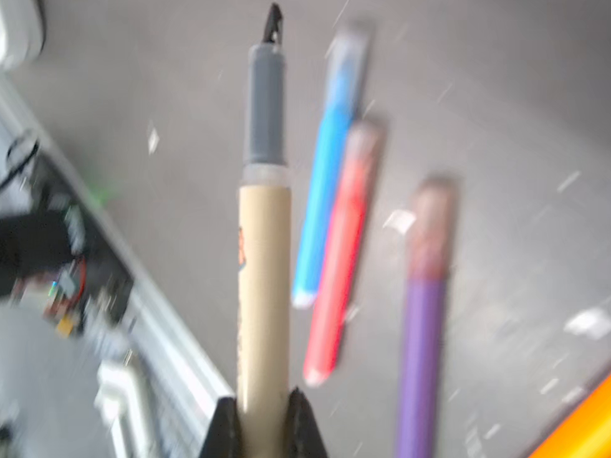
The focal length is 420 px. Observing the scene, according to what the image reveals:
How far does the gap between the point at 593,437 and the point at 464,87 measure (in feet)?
0.420

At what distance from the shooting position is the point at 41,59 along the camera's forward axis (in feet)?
1.320

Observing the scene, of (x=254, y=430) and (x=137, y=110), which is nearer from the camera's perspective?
(x=254, y=430)

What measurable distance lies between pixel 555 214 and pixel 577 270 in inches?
0.80

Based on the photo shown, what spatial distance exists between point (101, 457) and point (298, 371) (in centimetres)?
33.3

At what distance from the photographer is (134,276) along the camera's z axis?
14.31 inches

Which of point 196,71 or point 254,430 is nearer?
point 254,430

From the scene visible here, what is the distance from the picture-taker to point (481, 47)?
0.169 m

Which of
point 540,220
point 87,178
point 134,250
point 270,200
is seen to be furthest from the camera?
point 87,178

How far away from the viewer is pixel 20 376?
1.998 feet

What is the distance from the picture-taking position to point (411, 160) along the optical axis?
0.644 feet

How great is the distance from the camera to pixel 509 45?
16.3 centimetres

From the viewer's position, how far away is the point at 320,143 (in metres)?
0.207

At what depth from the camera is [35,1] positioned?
0.386 metres

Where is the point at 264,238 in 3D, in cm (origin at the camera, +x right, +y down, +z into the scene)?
(-0.8, 0.2, 8.1)

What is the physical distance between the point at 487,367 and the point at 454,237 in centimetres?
5.4

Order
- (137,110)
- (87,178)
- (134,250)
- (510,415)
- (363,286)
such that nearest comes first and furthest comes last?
(510,415)
(363,286)
(137,110)
(134,250)
(87,178)

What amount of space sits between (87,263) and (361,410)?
0.291 m

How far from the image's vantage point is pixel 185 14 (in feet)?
0.861

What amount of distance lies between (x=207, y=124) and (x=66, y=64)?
21.1 cm

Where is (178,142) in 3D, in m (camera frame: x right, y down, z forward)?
(-0.094, -0.060, 0.293)

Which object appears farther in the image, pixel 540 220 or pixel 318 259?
pixel 318 259

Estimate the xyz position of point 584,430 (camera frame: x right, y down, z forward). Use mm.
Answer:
(99, 66, 171)
